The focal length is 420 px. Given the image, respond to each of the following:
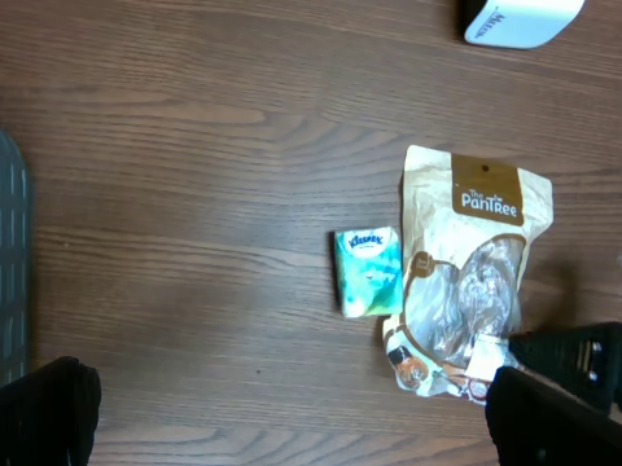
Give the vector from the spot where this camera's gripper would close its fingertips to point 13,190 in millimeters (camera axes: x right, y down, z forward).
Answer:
(-203, -64, 188)

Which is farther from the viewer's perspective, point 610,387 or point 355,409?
point 355,409

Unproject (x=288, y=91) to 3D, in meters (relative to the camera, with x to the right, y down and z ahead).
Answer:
(-0.021, -0.130, 0.385)

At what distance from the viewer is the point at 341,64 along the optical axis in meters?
0.40

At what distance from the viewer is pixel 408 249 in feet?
1.31

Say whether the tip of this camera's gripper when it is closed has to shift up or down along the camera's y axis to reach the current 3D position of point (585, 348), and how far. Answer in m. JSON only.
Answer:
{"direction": "down", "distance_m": 0.052}

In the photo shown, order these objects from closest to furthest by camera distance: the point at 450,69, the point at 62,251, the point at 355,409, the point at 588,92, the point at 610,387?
1. the point at 610,387
2. the point at 62,251
3. the point at 355,409
4. the point at 450,69
5. the point at 588,92

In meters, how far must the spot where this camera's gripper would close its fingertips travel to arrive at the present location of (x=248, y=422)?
0.31

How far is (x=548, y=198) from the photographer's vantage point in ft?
1.40

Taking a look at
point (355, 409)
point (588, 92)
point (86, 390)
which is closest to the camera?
point (86, 390)

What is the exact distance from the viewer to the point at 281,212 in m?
0.38

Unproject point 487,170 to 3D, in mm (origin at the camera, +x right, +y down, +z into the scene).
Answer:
(169, -60, 413)

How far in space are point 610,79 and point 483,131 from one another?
158mm

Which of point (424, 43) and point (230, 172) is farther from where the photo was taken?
point (424, 43)

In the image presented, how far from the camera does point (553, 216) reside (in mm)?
435

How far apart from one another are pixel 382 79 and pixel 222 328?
275mm

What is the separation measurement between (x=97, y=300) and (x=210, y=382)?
0.394ft

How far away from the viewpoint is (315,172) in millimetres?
388

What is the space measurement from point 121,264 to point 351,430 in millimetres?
256

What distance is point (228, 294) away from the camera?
0.37 metres

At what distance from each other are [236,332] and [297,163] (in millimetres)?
161

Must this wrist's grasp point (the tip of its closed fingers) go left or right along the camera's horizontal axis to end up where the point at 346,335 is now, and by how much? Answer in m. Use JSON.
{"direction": "right", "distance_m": 0.038}

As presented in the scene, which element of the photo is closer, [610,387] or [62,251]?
[610,387]

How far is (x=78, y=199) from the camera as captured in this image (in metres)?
0.35

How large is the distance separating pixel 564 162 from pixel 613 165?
0.189ft

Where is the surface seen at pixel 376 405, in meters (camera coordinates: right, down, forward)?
(0.060, 0.161, 0.394)

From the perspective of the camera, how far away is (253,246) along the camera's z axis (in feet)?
1.23
